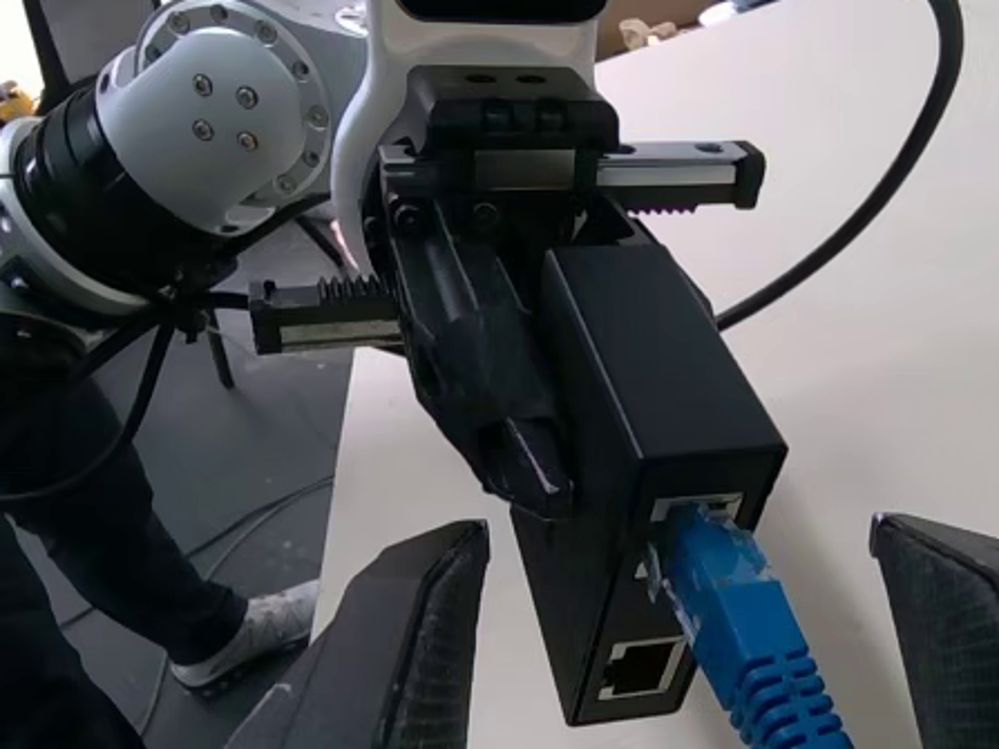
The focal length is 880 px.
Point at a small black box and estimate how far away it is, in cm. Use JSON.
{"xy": [671, 428], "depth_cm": 10.8}
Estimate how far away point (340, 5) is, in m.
0.23
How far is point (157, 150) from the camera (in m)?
0.23
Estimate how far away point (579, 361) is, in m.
0.12
